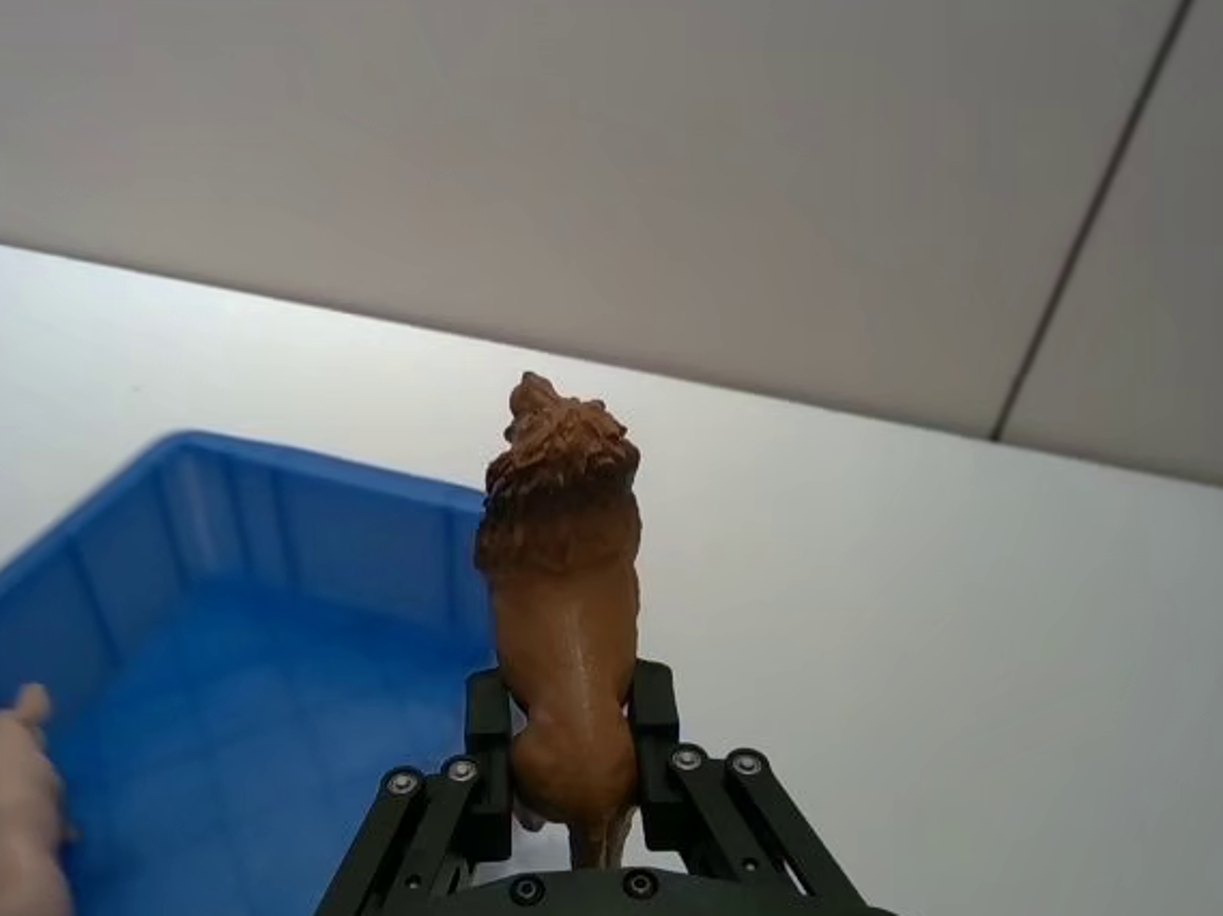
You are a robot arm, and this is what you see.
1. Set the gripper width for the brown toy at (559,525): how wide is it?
28 mm.
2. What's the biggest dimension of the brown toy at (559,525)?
80 mm.
